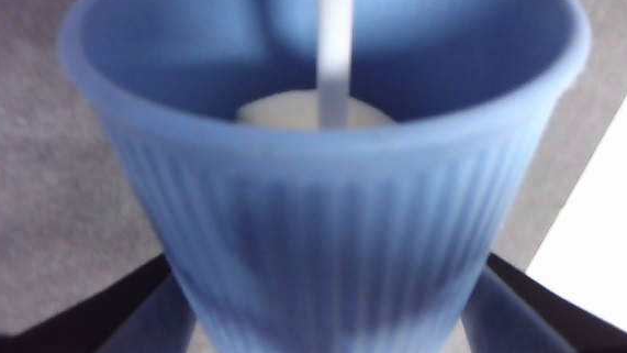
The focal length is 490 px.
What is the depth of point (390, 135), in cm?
5.3
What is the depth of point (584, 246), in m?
0.66
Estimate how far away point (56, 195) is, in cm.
17.3
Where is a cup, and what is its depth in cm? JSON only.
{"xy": [325, 251], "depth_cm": 6.3}
